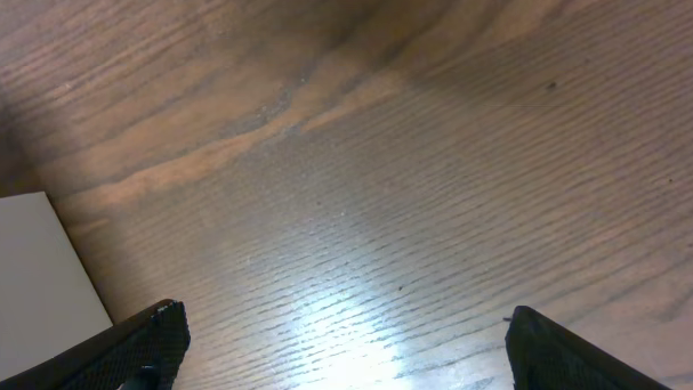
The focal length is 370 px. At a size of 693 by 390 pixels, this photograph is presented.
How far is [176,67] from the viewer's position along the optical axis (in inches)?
8.48

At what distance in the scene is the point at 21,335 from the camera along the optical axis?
0.19 meters

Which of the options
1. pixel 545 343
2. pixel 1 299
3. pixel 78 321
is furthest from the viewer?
pixel 78 321

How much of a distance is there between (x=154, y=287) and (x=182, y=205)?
0.194ft

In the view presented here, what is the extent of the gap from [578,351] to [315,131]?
167mm

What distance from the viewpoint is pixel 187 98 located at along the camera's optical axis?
217 mm

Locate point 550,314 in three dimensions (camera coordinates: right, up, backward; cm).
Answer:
(11.9, -6.9, -21.4)

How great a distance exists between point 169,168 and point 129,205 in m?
0.04

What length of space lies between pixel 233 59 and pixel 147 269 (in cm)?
14.3

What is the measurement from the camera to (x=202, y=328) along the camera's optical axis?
0.779 ft

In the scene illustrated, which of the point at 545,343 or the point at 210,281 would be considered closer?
the point at 545,343

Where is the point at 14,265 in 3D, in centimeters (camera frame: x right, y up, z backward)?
(-18.3, -3.9, -20.0)

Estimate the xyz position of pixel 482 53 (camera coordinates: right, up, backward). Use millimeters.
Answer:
(72, 76, -198)

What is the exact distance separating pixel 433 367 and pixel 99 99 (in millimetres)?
262

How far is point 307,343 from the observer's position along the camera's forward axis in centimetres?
23.2

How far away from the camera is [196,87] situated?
0.708 feet

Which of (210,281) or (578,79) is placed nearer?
(578,79)

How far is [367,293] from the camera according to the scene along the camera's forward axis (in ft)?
0.73

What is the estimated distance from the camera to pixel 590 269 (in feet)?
0.68

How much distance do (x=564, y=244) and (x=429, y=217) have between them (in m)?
0.08

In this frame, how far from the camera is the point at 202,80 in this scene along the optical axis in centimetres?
21.5

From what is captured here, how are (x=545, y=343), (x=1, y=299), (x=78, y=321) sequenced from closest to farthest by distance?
(x=545, y=343), (x=1, y=299), (x=78, y=321)
